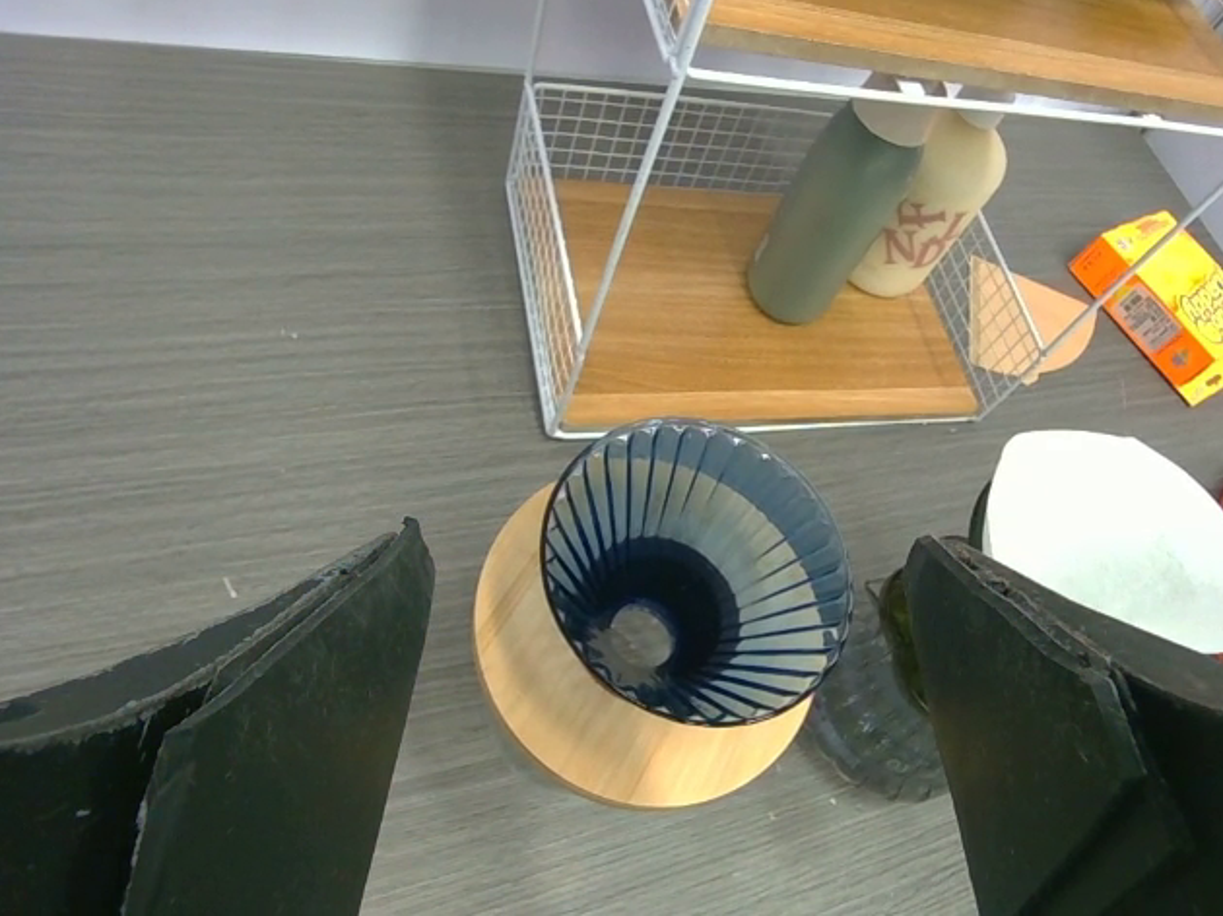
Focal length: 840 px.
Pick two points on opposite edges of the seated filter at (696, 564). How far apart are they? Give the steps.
True size: about 9.0 cm
Edges: (696, 422), (696, 722)
Size in the image = 722 - 422 = 300 px
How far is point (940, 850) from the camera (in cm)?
42.2
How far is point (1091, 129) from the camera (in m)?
0.84
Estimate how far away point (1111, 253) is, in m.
0.67
